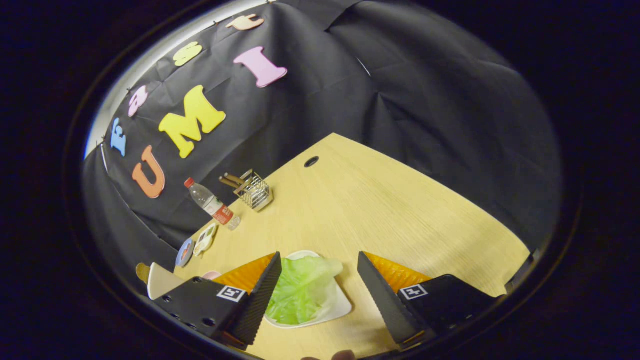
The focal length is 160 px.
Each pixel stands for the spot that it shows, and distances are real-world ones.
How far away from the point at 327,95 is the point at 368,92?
222 millimetres

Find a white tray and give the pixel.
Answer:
[340, 306]

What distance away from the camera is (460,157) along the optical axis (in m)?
0.478

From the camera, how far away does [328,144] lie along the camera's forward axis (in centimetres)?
57.0

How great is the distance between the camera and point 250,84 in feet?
1.876

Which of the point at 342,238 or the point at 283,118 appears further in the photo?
the point at 283,118

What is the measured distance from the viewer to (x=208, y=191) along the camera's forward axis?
0.400 metres

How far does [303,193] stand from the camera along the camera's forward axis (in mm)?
391

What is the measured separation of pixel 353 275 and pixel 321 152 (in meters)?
0.455

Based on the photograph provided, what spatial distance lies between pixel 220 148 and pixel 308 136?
0.455 metres

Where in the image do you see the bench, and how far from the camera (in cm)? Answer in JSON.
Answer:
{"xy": [379, 210], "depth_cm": 22.5}

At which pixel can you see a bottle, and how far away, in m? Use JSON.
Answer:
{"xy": [212, 204], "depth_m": 0.398}

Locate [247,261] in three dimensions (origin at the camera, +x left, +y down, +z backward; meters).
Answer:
(0.174, 0.204, -0.291)

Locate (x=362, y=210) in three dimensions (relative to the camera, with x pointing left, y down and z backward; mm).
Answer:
(-59, 50, -243)

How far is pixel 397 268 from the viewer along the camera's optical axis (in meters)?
0.099

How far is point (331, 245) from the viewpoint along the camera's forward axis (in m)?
0.221

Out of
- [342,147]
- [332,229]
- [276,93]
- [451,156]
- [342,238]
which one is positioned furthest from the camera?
[276,93]

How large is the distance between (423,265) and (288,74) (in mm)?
894

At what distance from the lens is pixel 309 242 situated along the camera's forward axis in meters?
0.249

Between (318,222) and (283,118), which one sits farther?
(283,118)
